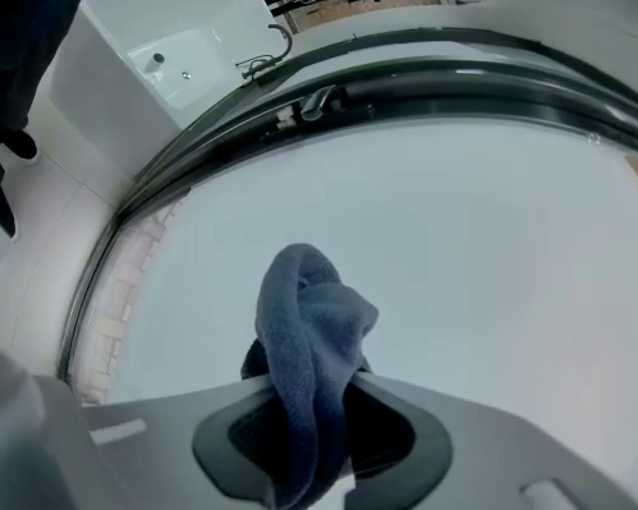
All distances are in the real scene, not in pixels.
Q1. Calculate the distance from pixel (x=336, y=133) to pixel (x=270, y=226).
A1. Best guess: 7.3 inches.

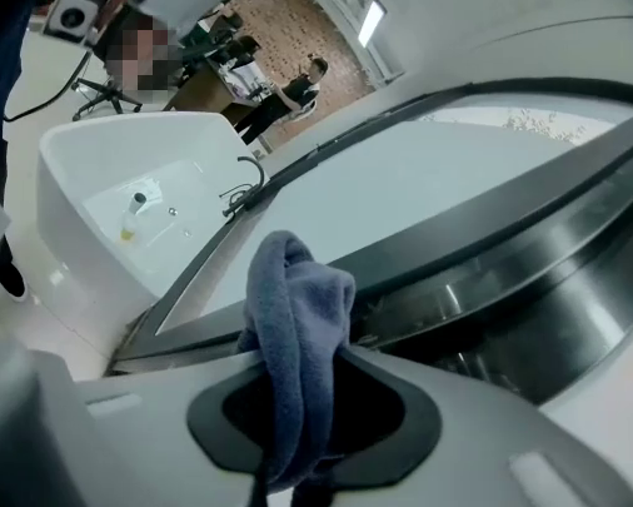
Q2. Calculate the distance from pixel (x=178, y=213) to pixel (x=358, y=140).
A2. Best guess: 56.5 inches.

